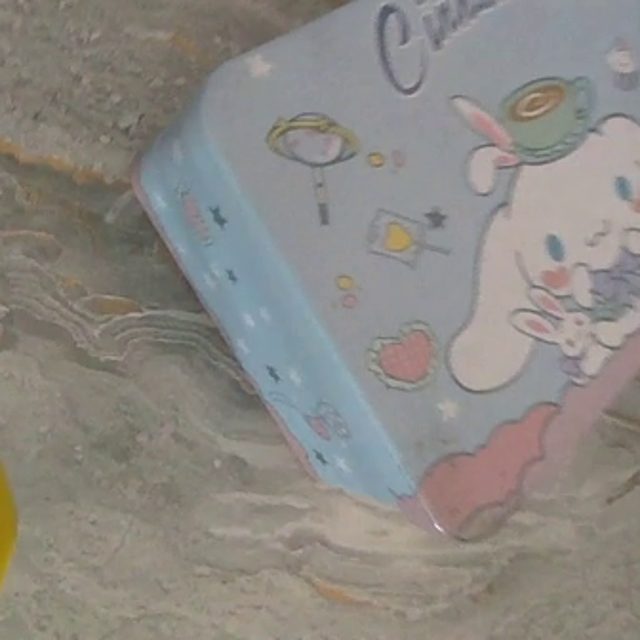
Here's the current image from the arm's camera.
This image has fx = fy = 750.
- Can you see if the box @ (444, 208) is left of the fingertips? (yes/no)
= No.
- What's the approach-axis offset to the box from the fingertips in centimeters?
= 10.3
